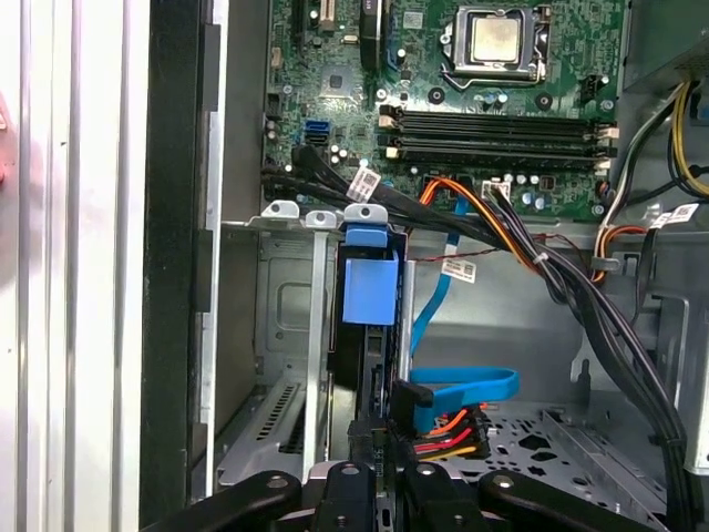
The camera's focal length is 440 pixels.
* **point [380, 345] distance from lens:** 18.6 centimeters.
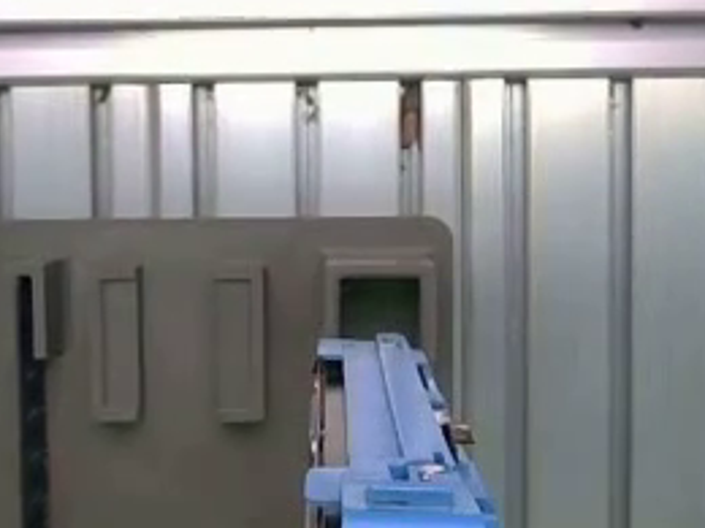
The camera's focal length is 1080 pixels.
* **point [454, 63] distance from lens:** 40.9 centimeters.
